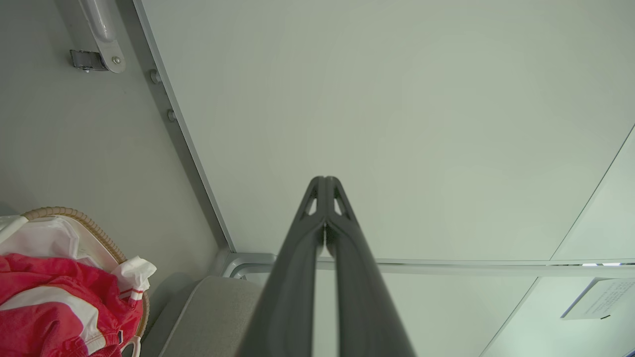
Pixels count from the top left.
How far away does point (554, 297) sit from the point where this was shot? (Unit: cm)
89.2

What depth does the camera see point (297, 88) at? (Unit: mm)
568

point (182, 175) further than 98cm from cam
nope

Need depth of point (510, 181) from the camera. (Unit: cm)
63.4

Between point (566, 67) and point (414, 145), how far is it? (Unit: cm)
33.3

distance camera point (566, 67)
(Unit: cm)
46.7

